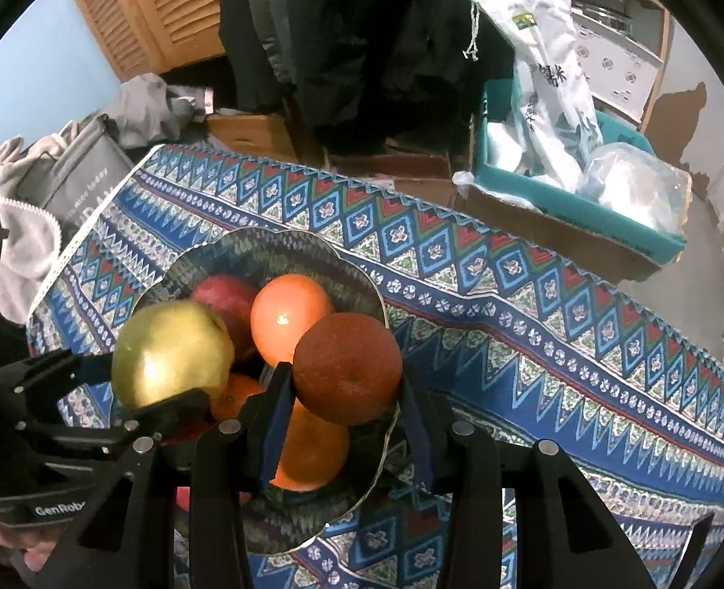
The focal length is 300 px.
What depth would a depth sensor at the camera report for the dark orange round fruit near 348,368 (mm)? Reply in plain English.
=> In camera coordinates, the dark orange round fruit near 348,368 has a depth of 100 mm.
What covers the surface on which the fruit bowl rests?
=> A blue patterned cloth.
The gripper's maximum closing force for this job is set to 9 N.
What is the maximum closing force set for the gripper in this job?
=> The maximum closing force is set to 9 N.
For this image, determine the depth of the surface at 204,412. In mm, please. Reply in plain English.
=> From where the picture was taken, the surface at 204,412 is about 127 mm away.
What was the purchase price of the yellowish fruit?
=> The photo cannot show that.
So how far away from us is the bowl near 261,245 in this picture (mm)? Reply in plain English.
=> The bowl near 261,245 sits 275 mm from the camera.
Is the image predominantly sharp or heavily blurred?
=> Predominantly sharp.
